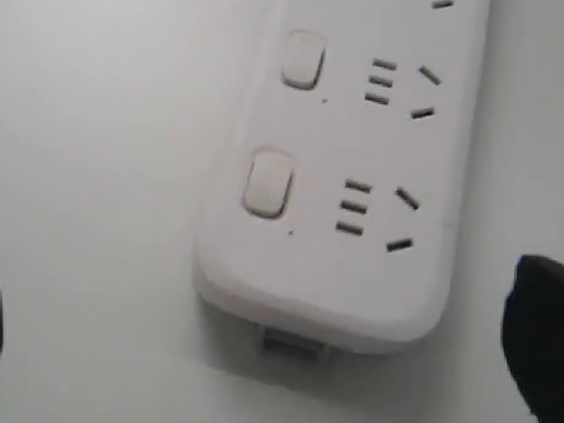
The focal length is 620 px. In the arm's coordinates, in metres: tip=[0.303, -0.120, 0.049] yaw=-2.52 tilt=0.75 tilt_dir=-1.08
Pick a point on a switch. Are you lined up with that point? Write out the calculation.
Switch: at (267, 184)
Going straight down, the gripper lands at: (226, 359)
Gap right in the image ≈ 0.008 m
Gap up in the image ≈ 0.042 m
Image right, in the arm's axes = (cos(yaw), sin(yaw)) = (cos(-2.52), sin(-2.52)) = (-0.813, -0.582)
Image up, in the arm's axes = (-sin(yaw), cos(yaw)) = (0.582, -0.813)
Move = gap right * image right + gap up * image up = 0.008 * (-0.813, -0.582) + 0.042 * (0.582, -0.813) = (0.018, -0.039) m
New position = tip + move = (0.303, -0.120) + (0.018, -0.039) = (0.321, -0.159) m
Length of the move = sqrt(0.018^2 + (-0.039)^2) = 0.043 m
Lined up (within 0.02 m)? 0.043 >= 0.02, so no
